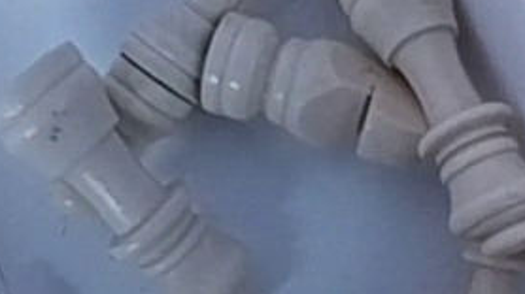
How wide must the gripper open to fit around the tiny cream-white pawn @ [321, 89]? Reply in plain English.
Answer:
The real width of the tiny cream-white pawn @ [321, 89] is roughly 0.6 inches.
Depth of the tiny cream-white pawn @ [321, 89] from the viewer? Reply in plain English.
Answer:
The range from the camera to the tiny cream-white pawn @ [321, 89] is 3.7 inches.
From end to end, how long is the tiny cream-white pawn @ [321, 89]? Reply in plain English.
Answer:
The actual length of the tiny cream-white pawn @ [321, 89] is close to 1.3 inches.
